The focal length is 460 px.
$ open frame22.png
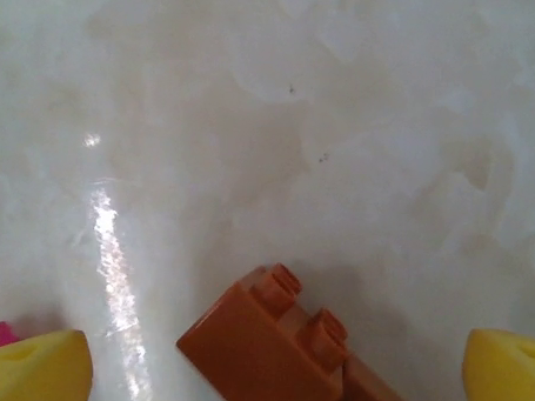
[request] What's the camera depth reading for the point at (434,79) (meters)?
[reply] 0.123
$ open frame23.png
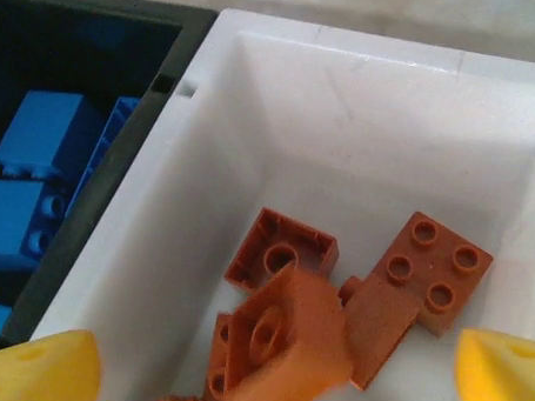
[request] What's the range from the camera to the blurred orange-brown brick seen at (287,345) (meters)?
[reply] 0.132
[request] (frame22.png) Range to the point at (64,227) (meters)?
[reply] 0.138
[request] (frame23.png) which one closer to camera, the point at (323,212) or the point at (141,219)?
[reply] point at (141,219)
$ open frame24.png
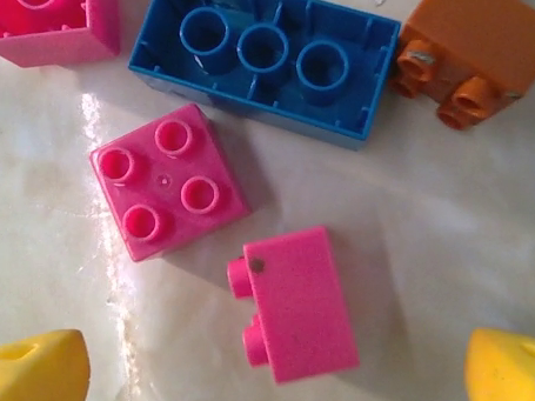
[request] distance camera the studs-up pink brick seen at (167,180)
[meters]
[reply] 0.119
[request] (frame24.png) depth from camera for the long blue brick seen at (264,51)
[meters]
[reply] 0.123
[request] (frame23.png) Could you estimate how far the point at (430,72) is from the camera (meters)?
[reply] 0.133
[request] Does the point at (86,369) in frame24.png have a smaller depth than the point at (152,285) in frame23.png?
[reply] yes
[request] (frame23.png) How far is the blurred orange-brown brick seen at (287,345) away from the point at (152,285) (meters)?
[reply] 0.045
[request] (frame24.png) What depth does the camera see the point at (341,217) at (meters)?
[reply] 0.134
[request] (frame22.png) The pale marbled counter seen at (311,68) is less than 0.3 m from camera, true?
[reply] yes
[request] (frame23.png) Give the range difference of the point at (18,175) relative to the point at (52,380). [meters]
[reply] 0.130
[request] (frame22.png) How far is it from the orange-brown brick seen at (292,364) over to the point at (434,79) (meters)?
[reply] 0.082
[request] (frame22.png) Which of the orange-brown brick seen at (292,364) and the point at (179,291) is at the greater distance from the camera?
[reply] point at (179,291)
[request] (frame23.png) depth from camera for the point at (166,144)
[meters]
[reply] 0.139
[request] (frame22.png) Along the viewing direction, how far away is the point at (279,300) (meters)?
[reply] 0.104
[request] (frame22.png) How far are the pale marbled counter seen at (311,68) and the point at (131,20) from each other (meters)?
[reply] 0.056
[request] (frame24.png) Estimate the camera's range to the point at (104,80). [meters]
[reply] 0.142
